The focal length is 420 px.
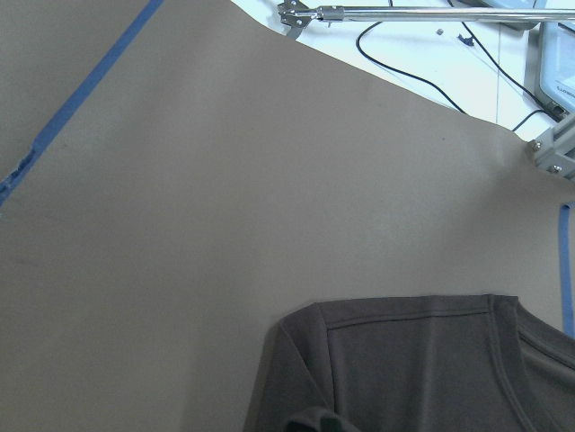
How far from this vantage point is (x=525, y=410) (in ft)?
0.903

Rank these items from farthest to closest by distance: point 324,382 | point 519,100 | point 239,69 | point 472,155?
point 519,100 > point 472,155 > point 239,69 > point 324,382

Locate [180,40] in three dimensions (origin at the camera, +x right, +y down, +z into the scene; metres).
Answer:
(-0.090, -0.148, 0.347)

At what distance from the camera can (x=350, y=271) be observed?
0.953 feet

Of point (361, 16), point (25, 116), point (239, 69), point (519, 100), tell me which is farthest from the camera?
point (519, 100)

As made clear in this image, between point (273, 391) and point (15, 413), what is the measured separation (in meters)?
0.132

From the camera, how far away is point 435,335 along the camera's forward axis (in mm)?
284

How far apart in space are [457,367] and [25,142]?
12.62 inches

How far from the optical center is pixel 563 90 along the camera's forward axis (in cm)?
59.5

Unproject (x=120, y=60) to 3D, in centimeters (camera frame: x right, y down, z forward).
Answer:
(-12.9, -12.2, 32.2)

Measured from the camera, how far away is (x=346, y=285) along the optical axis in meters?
0.285

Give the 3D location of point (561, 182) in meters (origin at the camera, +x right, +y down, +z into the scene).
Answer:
(0.253, -0.034, 0.386)

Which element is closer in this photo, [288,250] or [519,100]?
[288,250]

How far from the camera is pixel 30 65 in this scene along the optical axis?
300 mm

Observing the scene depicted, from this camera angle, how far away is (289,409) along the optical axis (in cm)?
23.8

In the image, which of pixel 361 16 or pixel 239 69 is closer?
pixel 239 69

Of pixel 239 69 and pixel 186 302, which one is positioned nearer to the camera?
pixel 186 302

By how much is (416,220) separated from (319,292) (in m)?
0.104

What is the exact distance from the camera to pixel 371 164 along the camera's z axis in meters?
0.340

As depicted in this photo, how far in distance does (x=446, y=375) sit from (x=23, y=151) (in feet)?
1.020

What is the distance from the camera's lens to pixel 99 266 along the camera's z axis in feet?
0.816

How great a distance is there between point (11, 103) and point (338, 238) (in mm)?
243

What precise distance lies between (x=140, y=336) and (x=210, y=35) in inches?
10.03
